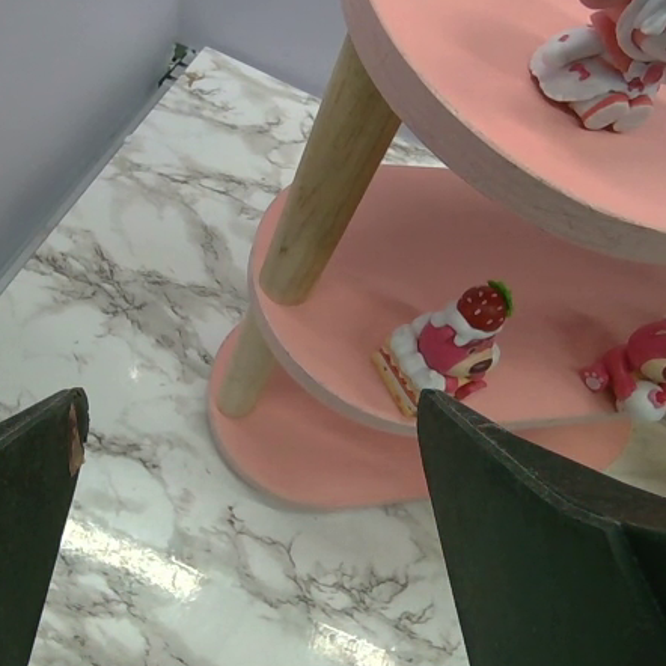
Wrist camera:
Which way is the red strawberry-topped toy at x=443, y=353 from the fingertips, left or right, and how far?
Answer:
right 0.082 metres
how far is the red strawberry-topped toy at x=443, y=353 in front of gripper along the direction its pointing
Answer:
about 0.082 metres
